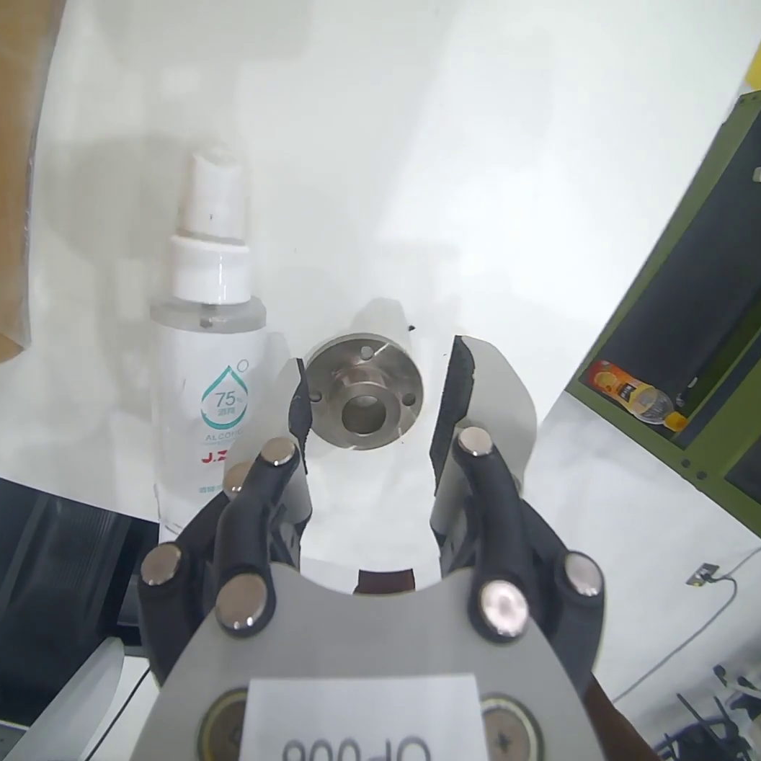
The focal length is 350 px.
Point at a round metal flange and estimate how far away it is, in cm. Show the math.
Position in the image: (365, 401)
Edges: (359, 333), (372, 448)
Apparent span = √((372 - 359)² + (448 - 333)²) = 116 px
Actual span ≈ 5.2 cm
Distance = focal length × actual span / apparent span = 350 × 5.2 / 116 = 15.7 cm
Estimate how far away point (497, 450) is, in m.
0.087
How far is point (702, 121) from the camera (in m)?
0.129
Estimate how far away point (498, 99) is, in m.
0.122
